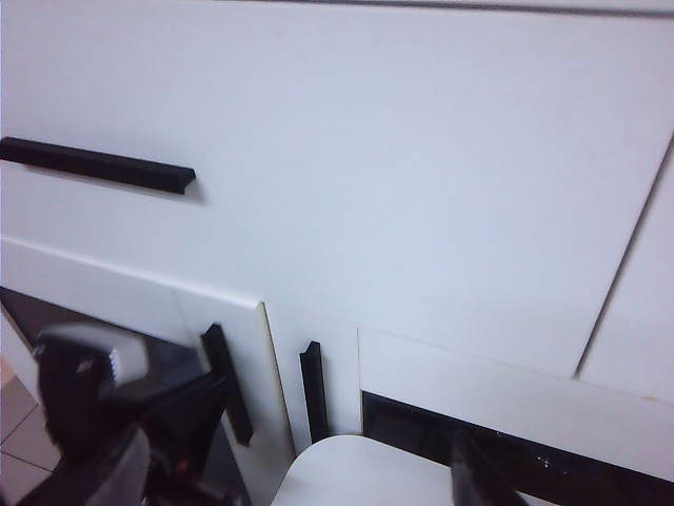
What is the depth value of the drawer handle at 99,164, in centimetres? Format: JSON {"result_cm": 28.7}
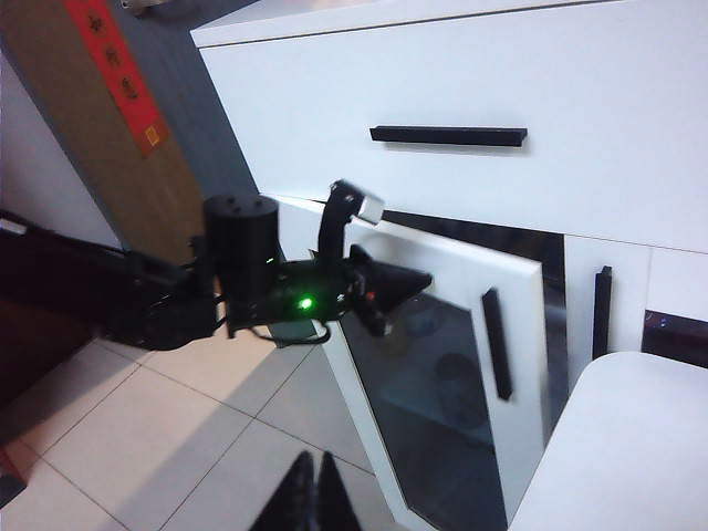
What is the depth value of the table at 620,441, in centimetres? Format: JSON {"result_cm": 40.4}
